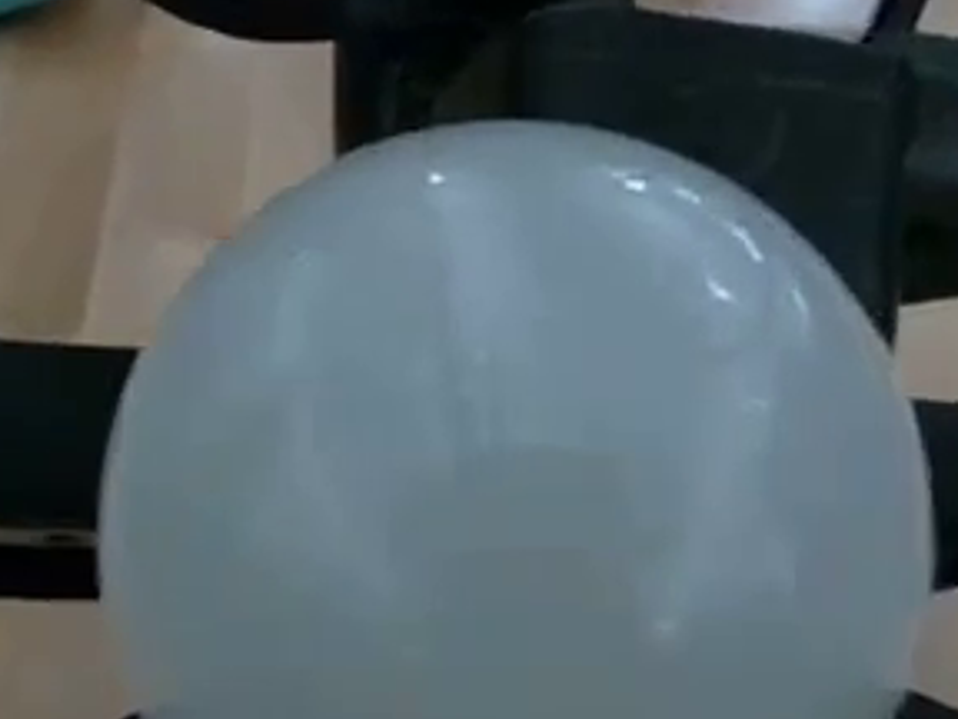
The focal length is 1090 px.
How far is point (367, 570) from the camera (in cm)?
6.9
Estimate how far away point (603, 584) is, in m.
0.069
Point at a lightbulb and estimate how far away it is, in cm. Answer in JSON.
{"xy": [513, 530], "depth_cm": 6.9}
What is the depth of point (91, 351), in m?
0.144
